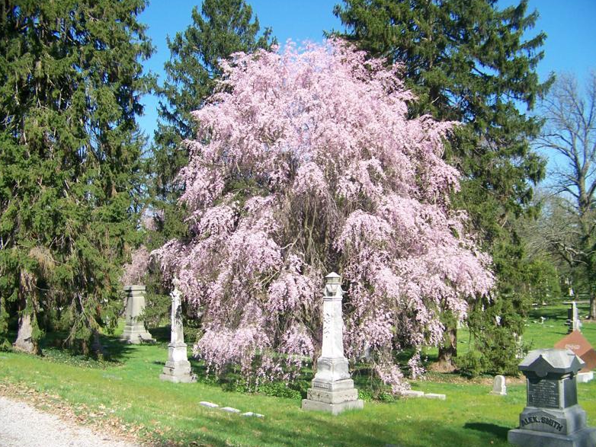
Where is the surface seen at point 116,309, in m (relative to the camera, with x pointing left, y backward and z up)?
(6.21, -18.29, -2.95)

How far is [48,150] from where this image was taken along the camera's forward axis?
57.1 feet

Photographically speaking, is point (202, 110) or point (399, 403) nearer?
point (399, 403)

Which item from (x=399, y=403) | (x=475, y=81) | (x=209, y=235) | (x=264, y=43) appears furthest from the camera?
(x=264, y=43)

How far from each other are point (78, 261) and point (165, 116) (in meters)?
10.8

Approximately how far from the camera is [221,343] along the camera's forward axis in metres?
13.2

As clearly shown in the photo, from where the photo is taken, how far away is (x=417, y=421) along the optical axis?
34.5 ft

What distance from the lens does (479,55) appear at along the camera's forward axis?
18308 mm

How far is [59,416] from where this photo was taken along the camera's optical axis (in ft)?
25.1

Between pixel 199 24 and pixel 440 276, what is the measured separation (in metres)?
18.1

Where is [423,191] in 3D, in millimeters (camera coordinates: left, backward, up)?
(-3721, -15825, 950)

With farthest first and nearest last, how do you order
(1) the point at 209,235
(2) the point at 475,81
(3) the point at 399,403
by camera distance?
(2) the point at 475,81, (1) the point at 209,235, (3) the point at 399,403

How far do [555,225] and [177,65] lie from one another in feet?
78.9

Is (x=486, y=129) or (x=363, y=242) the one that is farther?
(x=486, y=129)

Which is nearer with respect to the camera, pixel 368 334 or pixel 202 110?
pixel 368 334

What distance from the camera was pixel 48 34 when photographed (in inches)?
709

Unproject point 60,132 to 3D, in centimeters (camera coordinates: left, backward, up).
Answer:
(754, -1693, 290)

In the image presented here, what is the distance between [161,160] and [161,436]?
61.6 feet

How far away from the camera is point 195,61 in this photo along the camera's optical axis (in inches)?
980

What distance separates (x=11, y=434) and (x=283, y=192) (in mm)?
8823

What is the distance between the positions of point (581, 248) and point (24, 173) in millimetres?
28110

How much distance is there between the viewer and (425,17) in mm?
18693

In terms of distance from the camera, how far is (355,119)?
1361cm
